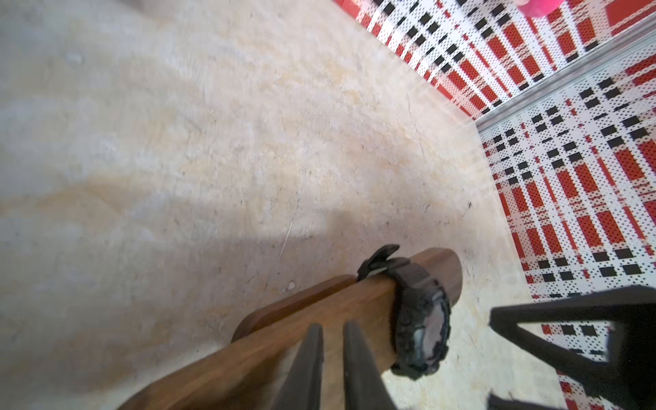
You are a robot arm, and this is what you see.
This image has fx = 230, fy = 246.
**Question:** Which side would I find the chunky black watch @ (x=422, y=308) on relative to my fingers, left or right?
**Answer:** Right

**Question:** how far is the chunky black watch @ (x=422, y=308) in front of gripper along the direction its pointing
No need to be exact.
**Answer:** Roughly 3 centimeters

